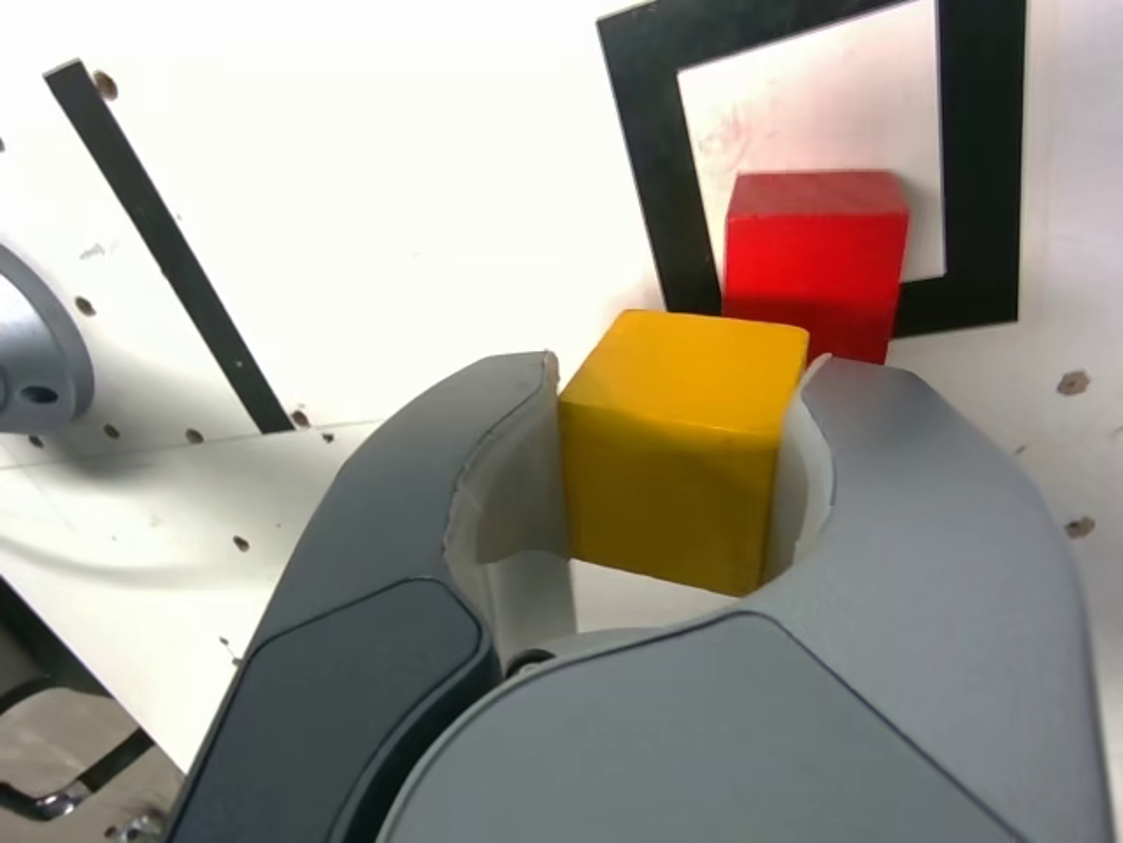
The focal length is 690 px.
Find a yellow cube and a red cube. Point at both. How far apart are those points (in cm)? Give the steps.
Yellow cube: at (678, 448), depth ≈ 11.1 cm
Red cube: at (816, 257), depth ≈ 16.0 cm
Offset in the image plane ≈ 6.0 cm
Depth offset = 16.0 - 11.1 = 4.9 cm
Straight-line distance = √(offset in the image plane² + depth offset²) = √(6.0² + 4.9²) = 7.7 cm
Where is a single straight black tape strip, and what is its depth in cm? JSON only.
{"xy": [169, 246], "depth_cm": 26.1}
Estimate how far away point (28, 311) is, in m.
0.286
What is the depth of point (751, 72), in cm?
17.8
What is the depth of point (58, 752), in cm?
274.7
